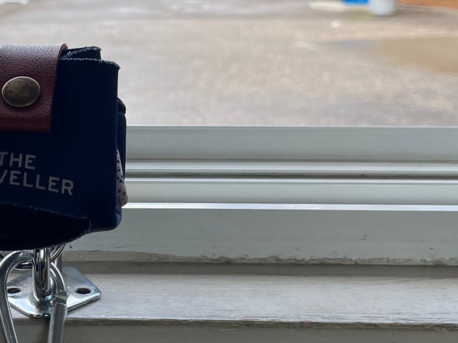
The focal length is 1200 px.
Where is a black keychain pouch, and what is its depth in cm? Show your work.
Position in the image: (37, 147)
Endpoints: (23, 247), (54, 46)
Apparent size = sqrt((54 - 23)**2 + (247 - 46)**2) = 203 px
True size ~ 6.8 cm
Distance from the camera = focal length * true size / apparent size = 1200 * 6.8 / 203 = 40.2 cm
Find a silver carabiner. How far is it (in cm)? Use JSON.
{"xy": [52, 330], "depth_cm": 42.2}
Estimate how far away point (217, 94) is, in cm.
52.2
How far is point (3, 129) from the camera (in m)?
0.40
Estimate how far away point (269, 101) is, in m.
0.52
